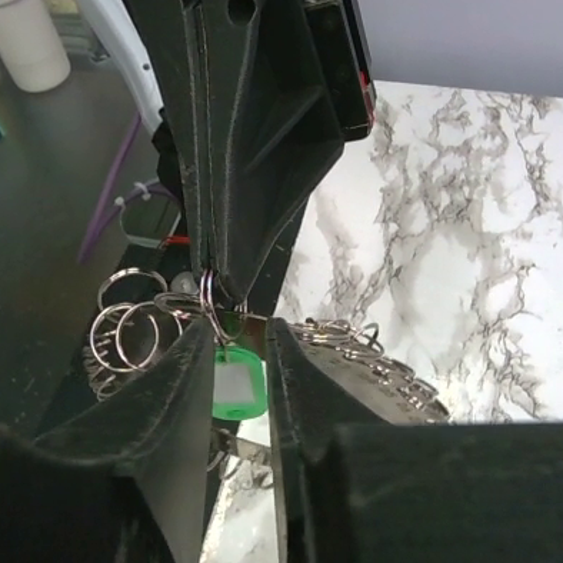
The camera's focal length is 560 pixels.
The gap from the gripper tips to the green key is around 3.1 cm.
